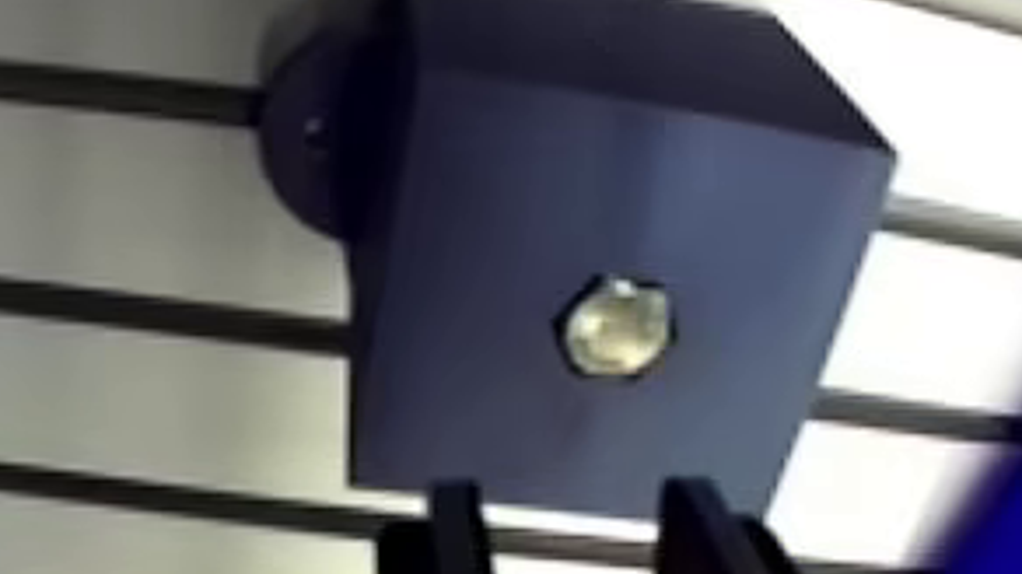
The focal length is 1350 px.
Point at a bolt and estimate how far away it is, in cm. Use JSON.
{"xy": [617, 316], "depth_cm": 20.3}
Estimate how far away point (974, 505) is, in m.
0.31
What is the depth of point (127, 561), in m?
0.33
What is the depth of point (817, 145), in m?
0.19
